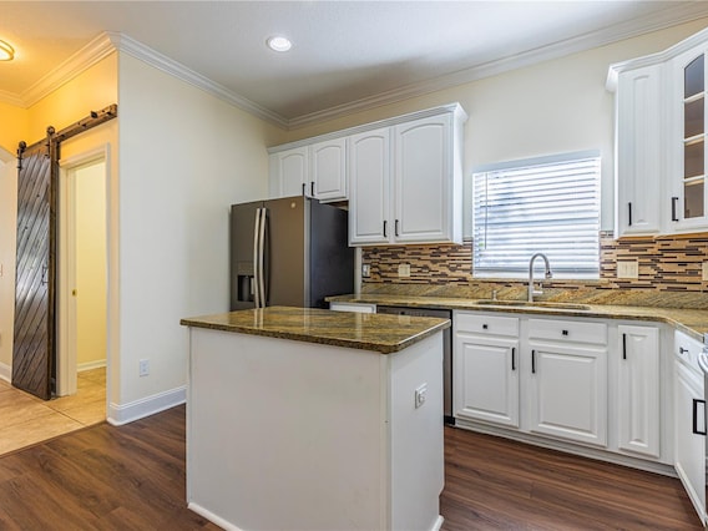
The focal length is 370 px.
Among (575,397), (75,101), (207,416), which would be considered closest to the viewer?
(207,416)

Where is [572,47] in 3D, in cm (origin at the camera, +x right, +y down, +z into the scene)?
(159, -159, 279)

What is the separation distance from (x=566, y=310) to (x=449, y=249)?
117cm

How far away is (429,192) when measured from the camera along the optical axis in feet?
10.0

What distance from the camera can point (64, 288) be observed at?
3.13 m

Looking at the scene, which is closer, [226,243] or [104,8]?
[104,8]

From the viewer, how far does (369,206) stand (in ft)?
10.9

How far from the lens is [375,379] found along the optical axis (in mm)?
1238

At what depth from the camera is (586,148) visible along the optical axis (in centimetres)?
278

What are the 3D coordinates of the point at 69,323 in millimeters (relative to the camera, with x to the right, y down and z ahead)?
(-2518, 511, 3186)

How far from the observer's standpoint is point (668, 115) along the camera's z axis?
2267 mm

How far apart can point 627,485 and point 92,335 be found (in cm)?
496

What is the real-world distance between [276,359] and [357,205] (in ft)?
7.08

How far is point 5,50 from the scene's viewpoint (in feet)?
8.69

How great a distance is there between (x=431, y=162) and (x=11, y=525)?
3.26m

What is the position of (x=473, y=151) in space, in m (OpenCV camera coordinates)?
(0.99, -0.96, 3.18)

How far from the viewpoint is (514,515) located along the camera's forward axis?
174 centimetres

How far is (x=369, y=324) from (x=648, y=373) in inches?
65.2

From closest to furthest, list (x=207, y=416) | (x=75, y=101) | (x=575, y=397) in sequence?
(x=207, y=416), (x=575, y=397), (x=75, y=101)

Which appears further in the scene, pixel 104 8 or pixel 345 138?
pixel 345 138

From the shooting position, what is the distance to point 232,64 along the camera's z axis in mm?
3015

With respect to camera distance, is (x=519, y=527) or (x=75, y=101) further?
(x=75, y=101)

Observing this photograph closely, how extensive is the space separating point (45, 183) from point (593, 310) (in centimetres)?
431
